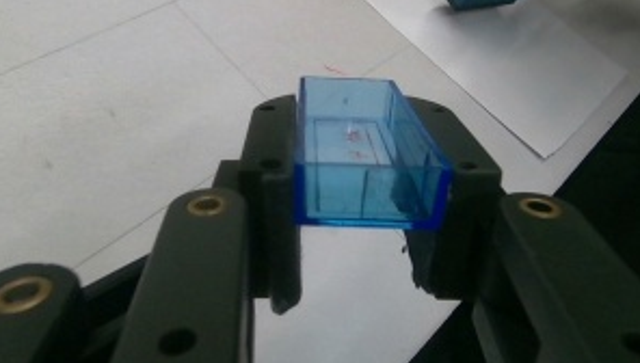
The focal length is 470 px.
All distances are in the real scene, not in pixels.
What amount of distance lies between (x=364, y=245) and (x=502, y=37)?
167mm

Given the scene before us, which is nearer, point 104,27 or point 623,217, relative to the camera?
point 104,27

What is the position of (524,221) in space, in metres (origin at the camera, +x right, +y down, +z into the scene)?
(0.034, 0.007, 0.077)

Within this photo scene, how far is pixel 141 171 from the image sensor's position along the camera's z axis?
19.1 cm

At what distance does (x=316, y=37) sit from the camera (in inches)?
9.77

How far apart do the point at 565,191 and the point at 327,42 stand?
0.15 meters

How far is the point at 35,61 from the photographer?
204mm

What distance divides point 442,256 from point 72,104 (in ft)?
0.57

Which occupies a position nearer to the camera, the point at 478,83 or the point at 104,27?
the point at 104,27

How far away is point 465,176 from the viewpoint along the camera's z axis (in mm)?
85

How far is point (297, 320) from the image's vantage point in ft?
0.58

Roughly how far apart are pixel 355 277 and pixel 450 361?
0.05 meters

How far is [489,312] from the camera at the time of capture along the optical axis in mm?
86

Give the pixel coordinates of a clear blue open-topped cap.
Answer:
[364, 154]

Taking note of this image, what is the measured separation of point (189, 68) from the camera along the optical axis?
22.1 cm

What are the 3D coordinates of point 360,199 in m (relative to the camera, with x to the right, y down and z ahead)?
(0.007, 0.003, 0.088)

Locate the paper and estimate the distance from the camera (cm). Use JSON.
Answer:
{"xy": [517, 57], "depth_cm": 27.6}

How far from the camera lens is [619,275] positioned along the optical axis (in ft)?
0.21

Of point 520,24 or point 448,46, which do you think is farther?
point 520,24
